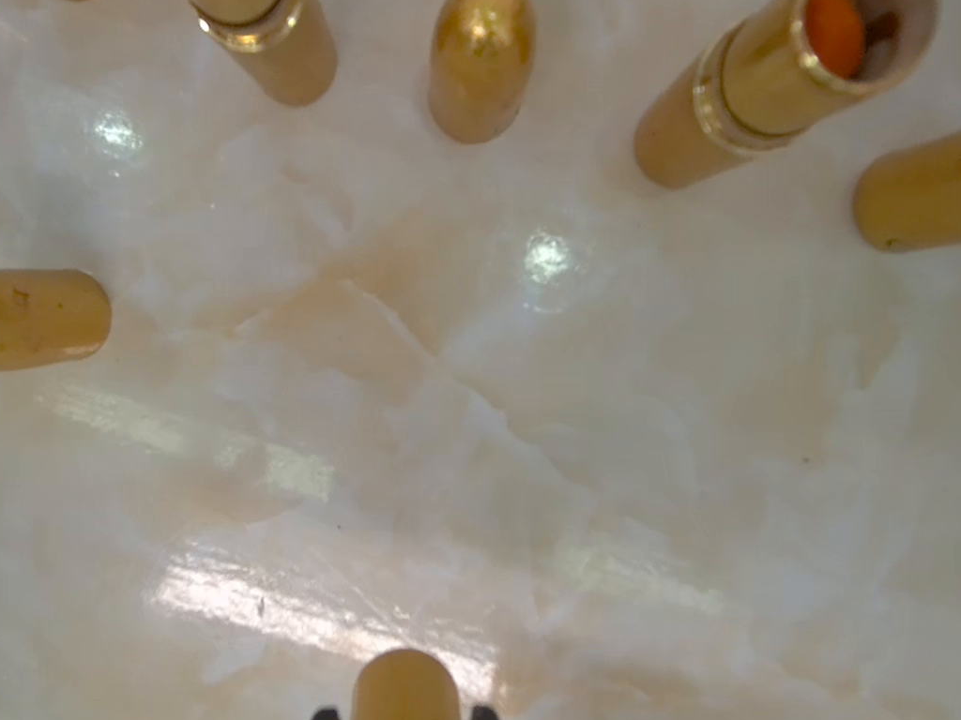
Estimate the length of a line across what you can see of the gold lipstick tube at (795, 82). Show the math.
Physical span ≈ 1.6 cm
Endpoints: (744, 19), (823, 117)
Apparent span = √((823 − 744)² + (117 − 19)²) = 126 px
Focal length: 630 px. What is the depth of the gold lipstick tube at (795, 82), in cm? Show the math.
Depth = focal length × physical span ÷ apparent span = 630 × 1.6 ÷ 126 = 8.0 cm
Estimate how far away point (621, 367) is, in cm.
13.8
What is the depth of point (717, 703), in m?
0.146
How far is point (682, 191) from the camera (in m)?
0.133
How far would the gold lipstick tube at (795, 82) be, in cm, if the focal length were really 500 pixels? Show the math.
Depth = focal length × physical span ÷ apparent span = 500 × 1.6 ÷ 126 = 6.3 cm
